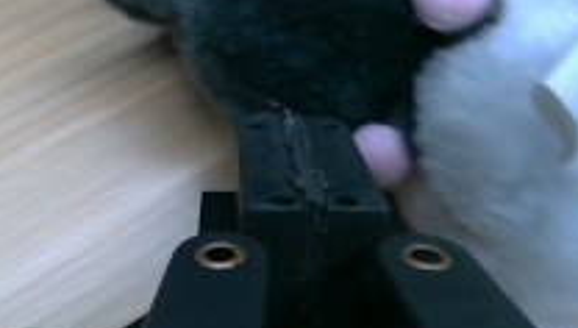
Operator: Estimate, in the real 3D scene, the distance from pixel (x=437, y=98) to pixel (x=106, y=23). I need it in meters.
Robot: About 0.089 meters.
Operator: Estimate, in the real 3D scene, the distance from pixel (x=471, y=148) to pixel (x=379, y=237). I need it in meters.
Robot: About 0.025 meters.
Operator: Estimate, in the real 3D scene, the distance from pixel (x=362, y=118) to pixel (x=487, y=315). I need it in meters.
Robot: About 0.041 meters.
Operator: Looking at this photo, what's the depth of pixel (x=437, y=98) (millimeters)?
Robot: About 89 millimeters.
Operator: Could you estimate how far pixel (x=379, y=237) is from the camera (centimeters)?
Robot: About 7.6 centimeters.
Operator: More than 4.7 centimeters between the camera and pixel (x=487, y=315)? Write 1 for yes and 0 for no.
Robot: 1
